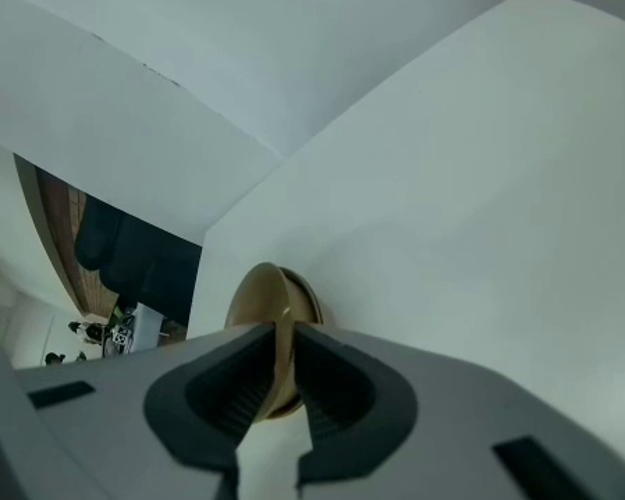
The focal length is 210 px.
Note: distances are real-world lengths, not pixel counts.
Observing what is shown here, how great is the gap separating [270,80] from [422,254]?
11.69 inches

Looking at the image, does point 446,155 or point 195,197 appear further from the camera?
point 195,197

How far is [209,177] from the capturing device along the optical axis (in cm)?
36.2

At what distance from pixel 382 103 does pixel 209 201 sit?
381 millimetres

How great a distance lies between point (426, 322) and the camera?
5.25 inches

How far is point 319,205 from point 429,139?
13.5 centimetres

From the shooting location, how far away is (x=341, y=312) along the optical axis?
179 mm

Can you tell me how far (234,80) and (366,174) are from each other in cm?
23.7

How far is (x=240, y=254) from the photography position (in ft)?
1.08

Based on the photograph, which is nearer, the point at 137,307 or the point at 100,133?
the point at 100,133

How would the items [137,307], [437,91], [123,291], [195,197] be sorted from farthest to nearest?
1. [137,307]
2. [123,291]
3. [195,197]
4. [437,91]

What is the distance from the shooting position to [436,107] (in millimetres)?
172

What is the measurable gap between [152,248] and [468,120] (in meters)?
0.87

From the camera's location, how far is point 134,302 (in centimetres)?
104.8

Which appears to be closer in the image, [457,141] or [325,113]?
[457,141]

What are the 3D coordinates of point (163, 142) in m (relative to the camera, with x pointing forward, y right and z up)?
(0.280, -0.258, 0.183)

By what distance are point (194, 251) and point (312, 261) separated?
0.62 metres

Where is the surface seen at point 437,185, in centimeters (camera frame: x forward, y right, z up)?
(15.6, 10.3, 4.9)

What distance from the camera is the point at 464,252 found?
0.13 meters

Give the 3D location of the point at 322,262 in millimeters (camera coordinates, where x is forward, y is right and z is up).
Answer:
(212, 10, -13)

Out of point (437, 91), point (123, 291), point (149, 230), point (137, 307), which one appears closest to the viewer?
point (437, 91)

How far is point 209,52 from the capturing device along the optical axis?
190mm

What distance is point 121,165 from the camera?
0.980 ft
